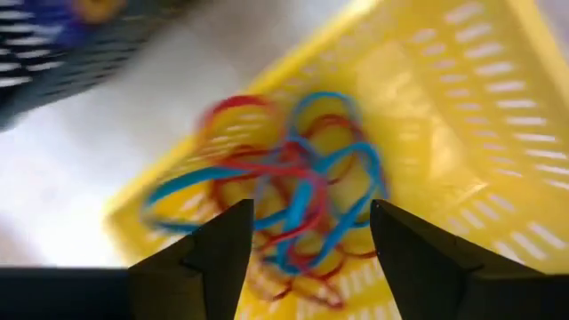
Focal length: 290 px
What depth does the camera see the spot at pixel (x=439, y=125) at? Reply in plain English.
The depth of the spot at pixel (x=439, y=125) is 0.137 m.
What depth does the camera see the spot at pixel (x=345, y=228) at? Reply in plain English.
The depth of the spot at pixel (x=345, y=228) is 0.146 m.
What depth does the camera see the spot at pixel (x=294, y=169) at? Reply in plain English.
The depth of the spot at pixel (x=294, y=169) is 0.130 m.
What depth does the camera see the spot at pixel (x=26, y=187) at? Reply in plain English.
The depth of the spot at pixel (x=26, y=187) is 0.180 m.
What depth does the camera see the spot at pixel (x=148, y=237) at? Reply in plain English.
The depth of the spot at pixel (x=148, y=237) is 0.117 m.
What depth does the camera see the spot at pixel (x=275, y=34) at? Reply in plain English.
The depth of the spot at pixel (x=275, y=34) is 0.139 m.
